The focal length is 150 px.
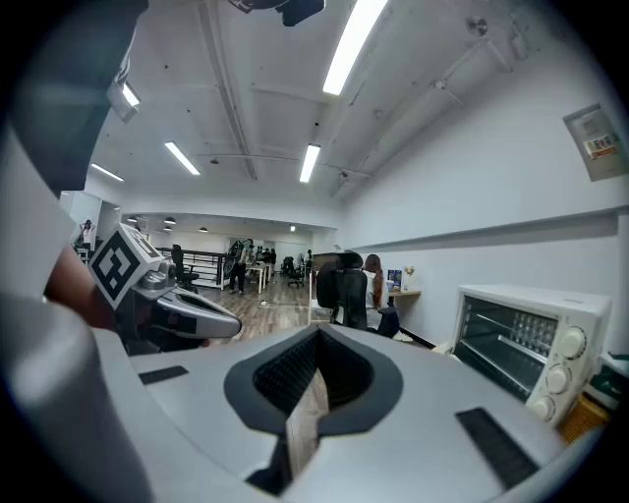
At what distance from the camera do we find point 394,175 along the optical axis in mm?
2252

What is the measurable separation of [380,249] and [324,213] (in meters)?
2.213

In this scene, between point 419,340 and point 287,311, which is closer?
point 419,340

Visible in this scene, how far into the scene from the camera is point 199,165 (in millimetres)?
3126

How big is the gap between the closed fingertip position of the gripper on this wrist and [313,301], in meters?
2.205

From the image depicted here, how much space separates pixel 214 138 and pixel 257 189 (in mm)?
1839

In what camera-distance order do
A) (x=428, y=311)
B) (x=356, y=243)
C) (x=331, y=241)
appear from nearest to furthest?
1. (x=428, y=311)
2. (x=356, y=243)
3. (x=331, y=241)

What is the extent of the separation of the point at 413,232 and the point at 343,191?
2572mm

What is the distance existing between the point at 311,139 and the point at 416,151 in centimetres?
191.1

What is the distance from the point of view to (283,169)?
3522mm

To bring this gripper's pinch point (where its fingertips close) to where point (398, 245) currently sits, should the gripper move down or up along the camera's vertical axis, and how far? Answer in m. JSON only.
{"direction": "up", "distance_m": 0.167}

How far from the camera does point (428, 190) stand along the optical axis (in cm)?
161.3

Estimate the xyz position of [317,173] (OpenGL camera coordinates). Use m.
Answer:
(0.004, 1.990, -3.487)

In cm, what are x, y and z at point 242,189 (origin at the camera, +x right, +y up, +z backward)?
(-222.9, 186.0, -390.9)

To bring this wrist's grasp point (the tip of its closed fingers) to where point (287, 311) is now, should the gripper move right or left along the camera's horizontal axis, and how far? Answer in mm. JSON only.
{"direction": "left", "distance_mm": 590}

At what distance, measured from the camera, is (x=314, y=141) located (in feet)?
8.422

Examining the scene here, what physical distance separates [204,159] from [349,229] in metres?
4.339

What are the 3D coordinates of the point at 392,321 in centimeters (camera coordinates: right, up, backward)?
(79.5, -74.2, -139.3)

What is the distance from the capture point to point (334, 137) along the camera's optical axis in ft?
7.177

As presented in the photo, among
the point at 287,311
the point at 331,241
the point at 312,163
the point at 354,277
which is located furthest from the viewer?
the point at 331,241

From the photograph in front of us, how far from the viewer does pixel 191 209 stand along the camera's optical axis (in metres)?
3.600

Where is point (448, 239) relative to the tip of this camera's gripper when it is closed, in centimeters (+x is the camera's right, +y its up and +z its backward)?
(155.1, 20.4, -130.5)

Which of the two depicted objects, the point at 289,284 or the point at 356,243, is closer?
the point at 356,243

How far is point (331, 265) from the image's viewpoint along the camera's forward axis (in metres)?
1.595

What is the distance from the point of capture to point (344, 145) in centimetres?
244.2

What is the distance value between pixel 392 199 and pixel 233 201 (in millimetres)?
4100

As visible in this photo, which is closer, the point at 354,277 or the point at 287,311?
the point at 354,277
